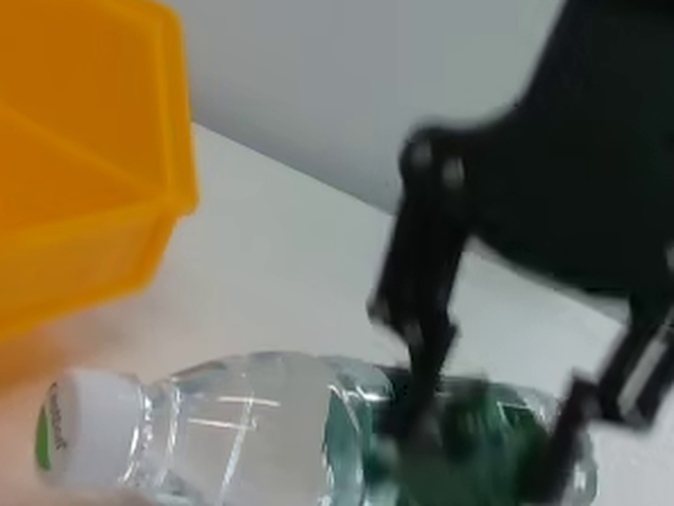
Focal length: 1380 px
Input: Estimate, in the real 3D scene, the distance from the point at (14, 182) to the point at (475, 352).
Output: 0.246 m
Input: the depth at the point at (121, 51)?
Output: 0.496 m
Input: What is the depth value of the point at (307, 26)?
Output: 0.846 m
